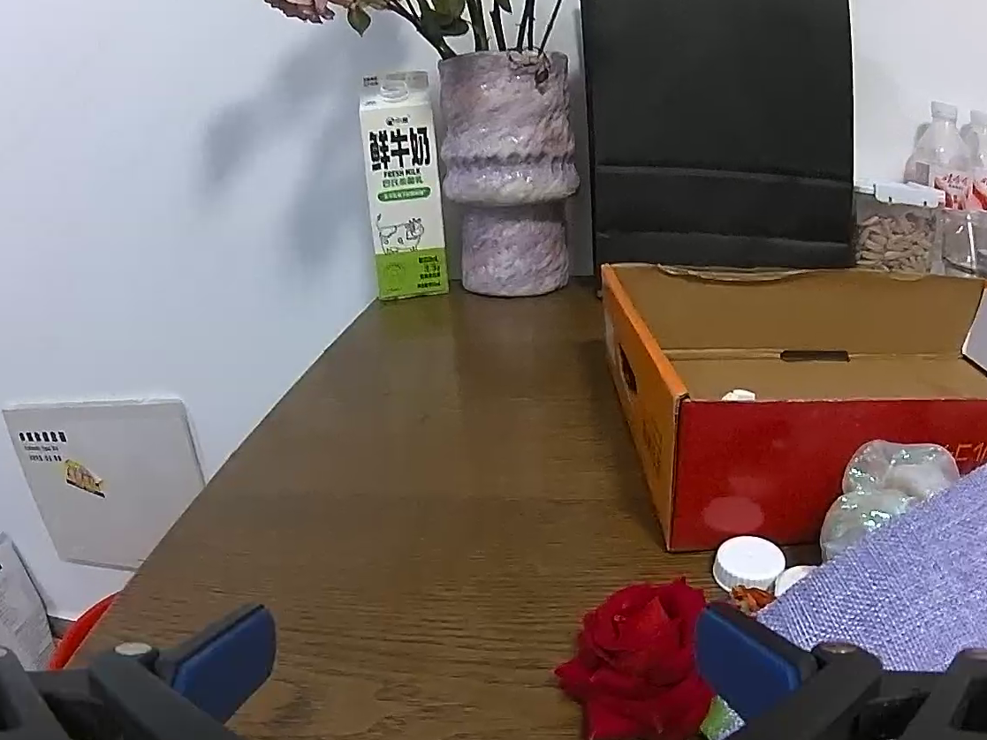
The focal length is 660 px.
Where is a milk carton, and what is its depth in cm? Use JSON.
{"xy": [406, 187], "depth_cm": 60.9}
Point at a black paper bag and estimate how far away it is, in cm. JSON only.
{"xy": [722, 121], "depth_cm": 52.5}
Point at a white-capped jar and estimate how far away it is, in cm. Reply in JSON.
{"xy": [748, 562], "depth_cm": 24.2}
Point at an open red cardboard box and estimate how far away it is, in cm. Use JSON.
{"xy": [786, 456], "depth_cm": 24.0}
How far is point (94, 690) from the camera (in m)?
0.080
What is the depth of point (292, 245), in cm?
75.4
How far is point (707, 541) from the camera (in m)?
0.265
